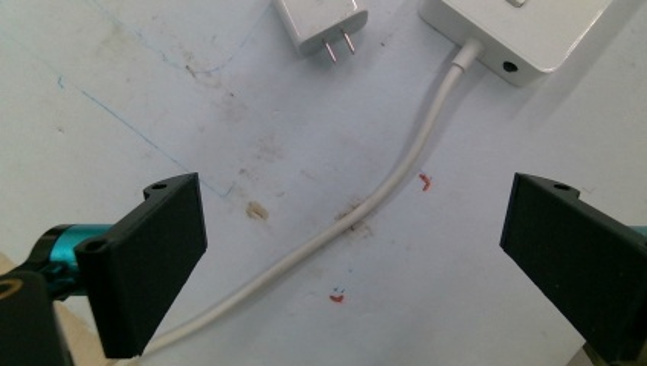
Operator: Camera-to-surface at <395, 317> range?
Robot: About 22.0 centimetres
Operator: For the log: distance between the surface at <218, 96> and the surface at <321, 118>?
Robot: About 7.1 centimetres
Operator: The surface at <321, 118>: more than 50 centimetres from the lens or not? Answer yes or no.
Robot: No
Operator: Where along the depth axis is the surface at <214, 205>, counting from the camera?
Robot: About 22.6 centimetres
